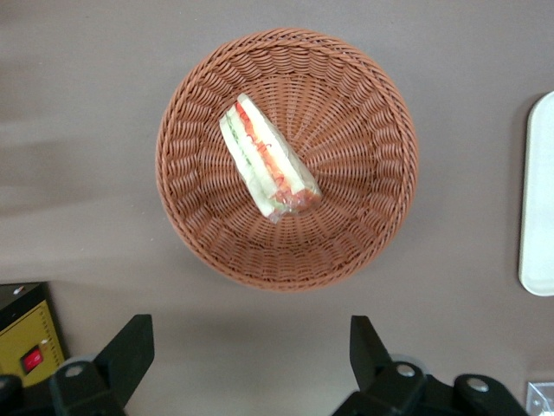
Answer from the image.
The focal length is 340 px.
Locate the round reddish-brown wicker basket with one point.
column 363, row 113
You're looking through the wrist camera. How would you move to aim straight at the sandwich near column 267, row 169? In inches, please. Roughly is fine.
0 in right and 3 in up
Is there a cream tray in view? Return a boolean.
true
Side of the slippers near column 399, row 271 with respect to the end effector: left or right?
no slippers in view
